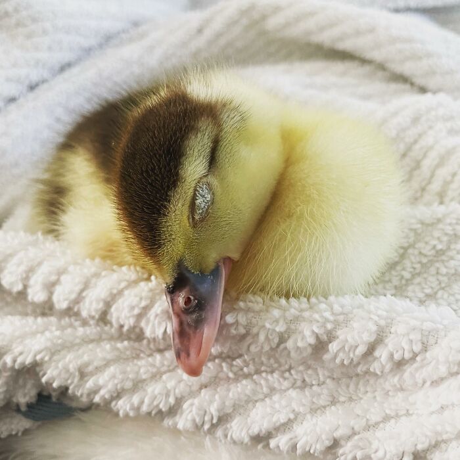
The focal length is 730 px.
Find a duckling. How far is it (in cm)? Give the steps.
Position in the image: (225, 196)
Edges: (41, 183), (398, 212)
Apparent span = √((398 − 41)² + (212 − 183)²) = 358 px
Physical span ≈ 6.3 cm
Depth = focal length × physical span ÷ apparent span = 730 × 6.3 ÷ 358 = 12.8 cm
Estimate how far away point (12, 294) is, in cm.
13.6
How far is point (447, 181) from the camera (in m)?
0.146
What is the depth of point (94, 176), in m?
0.142
